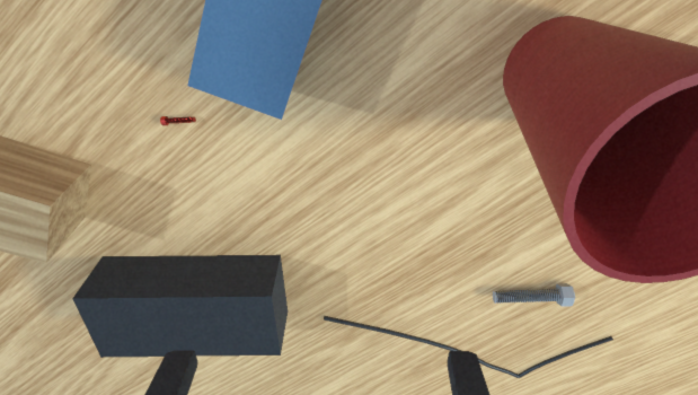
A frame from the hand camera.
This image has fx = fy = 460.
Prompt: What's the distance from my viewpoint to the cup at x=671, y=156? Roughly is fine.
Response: 17 centimetres.

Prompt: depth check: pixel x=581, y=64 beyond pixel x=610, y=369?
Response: No.

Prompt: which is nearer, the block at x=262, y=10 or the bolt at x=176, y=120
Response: The block.

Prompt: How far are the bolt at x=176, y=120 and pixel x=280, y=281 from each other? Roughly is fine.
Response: 11 centimetres.

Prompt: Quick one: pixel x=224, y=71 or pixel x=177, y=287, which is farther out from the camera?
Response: Pixel x=177, y=287.

